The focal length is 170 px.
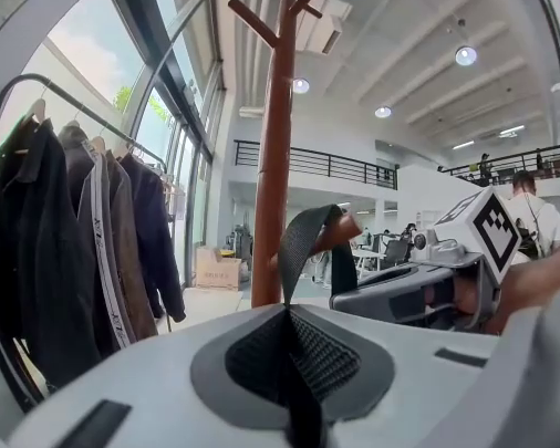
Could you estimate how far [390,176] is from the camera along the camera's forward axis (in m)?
5.361

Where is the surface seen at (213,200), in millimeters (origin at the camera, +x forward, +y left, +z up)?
(3471, 1456, 507)

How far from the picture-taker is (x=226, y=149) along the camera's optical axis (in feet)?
11.765

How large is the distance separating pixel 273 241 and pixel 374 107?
7.383m

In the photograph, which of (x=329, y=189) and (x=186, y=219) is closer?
(x=186, y=219)

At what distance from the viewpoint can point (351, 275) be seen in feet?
0.436

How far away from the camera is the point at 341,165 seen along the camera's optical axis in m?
4.999

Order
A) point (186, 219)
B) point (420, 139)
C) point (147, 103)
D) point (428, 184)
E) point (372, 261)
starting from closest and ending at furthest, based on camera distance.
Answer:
1. point (147, 103)
2. point (186, 219)
3. point (372, 261)
4. point (428, 184)
5. point (420, 139)

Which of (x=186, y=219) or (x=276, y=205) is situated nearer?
(x=276, y=205)

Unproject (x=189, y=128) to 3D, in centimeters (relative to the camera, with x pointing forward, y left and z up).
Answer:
(200.0, 126.9, 134.0)

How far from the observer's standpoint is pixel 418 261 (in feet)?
0.473

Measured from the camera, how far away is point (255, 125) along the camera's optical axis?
14.763ft

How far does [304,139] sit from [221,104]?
2.542 m

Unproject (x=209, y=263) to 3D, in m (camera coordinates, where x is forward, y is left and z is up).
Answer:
(2.545, 1.136, -0.645)

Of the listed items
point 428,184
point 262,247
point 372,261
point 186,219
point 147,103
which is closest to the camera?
point 262,247

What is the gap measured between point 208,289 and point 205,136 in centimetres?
263.1

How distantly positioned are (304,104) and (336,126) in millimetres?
1258

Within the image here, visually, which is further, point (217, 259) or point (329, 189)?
point (329, 189)

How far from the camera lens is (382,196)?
5.302 metres

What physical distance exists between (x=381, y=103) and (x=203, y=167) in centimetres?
619.2

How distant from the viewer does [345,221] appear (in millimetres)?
115

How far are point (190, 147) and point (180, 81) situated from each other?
3.548 feet

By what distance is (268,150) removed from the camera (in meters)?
0.157
